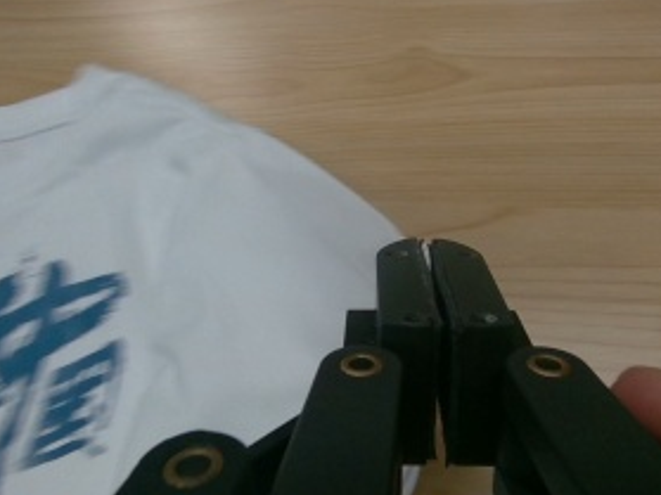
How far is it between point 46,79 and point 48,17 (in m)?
0.05

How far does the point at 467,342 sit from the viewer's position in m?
0.07

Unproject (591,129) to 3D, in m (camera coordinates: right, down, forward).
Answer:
(0.091, -0.041, 0.170)

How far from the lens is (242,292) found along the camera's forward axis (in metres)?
0.17

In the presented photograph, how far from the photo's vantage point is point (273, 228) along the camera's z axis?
178 millimetres

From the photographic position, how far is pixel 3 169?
0.782ft

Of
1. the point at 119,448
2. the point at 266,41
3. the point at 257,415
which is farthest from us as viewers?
the point at 266,41

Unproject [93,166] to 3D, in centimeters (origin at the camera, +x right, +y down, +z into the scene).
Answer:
(-9.6, -3.3, 22.2)

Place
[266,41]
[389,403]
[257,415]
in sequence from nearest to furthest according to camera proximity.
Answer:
[389,403], [257,415], [266,41]

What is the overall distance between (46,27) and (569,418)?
325 mm

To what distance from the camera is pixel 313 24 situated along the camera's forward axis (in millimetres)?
236

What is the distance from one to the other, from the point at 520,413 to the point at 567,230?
106 mm

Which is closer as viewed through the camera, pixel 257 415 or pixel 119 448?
pixel 257 415

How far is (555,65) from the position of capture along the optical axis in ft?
0.62

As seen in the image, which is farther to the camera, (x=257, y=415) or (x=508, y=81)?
(x=508, y=81)

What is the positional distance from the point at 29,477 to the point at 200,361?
0.199 feet

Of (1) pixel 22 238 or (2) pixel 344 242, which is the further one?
(1) pixel 22 238

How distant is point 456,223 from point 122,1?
9.01 inches

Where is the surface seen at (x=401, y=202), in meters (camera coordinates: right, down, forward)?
(0.025, -0.015, 0.176)

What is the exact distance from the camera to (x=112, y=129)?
0.23 meters

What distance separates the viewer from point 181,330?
0.561ft

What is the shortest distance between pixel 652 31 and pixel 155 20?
22.9cm

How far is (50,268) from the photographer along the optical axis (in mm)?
201
